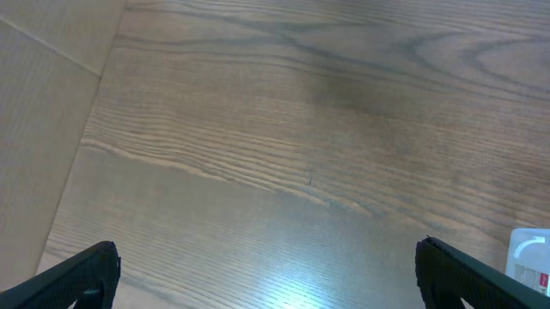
What's the camera's distance to point (370, 155) (cm)? 40.0 cm
I wonder if point (538, 227) is further away from the camera than point (19, 172). Return a boolean. False
Is distance camera to point (176, 85) smaller than 60 cm? Return a boolean. True
Pick the farther one: point (80, 239) or point (25, 64). Point (80, 239)
Say how far point (25, 64) is from point (538, 227). Use cm. 72.8 cm
Any idea how far point (176, 85) is from point (534, 213) (cm)? 55.5 cm
How far back from the lens is point (534, 213) (cm)? 34.8 cm
